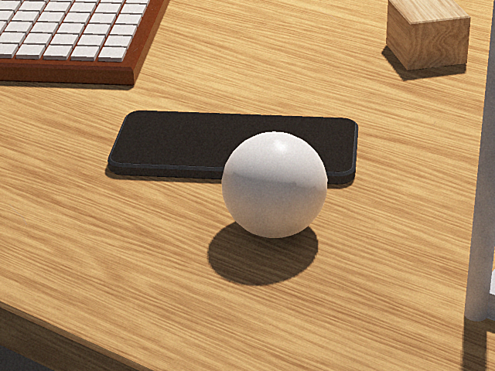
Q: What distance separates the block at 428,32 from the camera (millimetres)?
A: 824
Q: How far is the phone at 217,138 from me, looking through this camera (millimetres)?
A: 741
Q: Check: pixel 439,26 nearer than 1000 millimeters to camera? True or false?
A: True.
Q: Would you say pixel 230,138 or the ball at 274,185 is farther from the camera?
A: pixel 230,138
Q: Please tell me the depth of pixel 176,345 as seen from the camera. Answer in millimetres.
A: 584
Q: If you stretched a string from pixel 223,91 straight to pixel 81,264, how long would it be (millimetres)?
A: 212
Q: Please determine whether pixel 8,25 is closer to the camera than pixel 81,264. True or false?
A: False.
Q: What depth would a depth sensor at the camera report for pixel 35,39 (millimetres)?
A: 849
